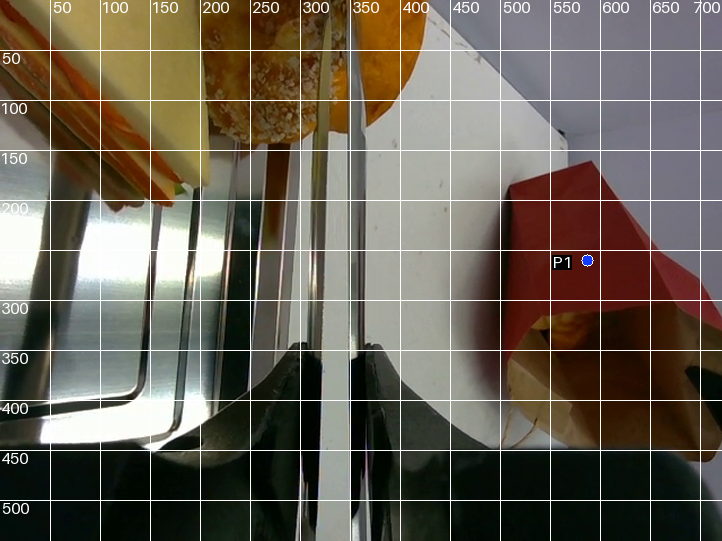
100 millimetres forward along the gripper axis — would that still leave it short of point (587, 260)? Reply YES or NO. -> YES
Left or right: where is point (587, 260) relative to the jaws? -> Right
